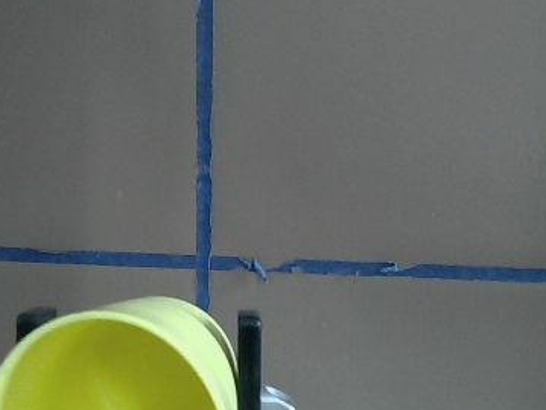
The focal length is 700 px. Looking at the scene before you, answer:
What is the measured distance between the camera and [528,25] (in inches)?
16.94

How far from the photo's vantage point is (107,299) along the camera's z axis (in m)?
0.46

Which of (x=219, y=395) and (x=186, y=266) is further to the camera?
(x=186, y=266)

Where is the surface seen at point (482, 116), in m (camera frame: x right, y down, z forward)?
(0.128, -0.054, 0.441)

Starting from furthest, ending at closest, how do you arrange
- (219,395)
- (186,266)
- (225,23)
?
(186,266) → (225,23) → (219,395)

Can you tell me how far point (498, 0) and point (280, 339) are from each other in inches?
9.79

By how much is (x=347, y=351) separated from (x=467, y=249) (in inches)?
4.06

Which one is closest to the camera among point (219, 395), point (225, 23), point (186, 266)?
point (219, 395)

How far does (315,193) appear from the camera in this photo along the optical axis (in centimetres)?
44.8

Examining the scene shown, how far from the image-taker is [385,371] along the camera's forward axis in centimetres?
47.4

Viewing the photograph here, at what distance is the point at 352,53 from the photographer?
1.415 ft

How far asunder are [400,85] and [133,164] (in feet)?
0.56

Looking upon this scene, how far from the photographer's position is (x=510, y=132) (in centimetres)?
44.3

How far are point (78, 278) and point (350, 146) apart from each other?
196 millimetres

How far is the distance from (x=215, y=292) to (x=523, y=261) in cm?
20.1

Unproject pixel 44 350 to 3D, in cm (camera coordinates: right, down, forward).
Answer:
(-6.8, 4.3, 20.5)

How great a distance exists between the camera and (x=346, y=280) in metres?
0.46

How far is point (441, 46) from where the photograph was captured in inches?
17.00

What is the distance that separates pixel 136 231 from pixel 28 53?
0.13 m

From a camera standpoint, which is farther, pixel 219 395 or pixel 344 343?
pixel 344 343

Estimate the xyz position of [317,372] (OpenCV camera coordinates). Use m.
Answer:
(0.030, 0.114, 0.474)

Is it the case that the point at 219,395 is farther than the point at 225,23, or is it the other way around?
the point at 225,23

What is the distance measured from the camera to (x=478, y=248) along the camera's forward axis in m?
0.46
